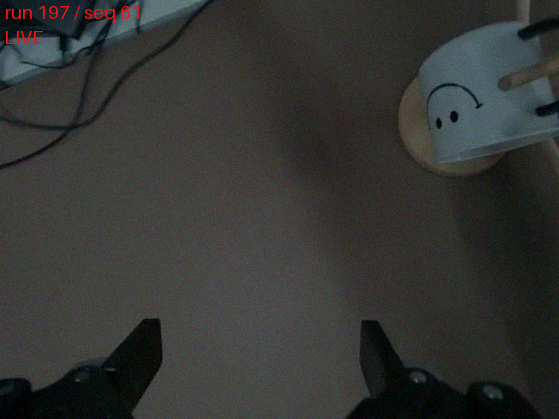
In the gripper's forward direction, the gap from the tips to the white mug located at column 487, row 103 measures 11.0 centimetres.
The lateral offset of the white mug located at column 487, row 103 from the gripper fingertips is 15.8 centimetres to the right.
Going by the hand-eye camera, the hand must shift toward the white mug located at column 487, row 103 up.
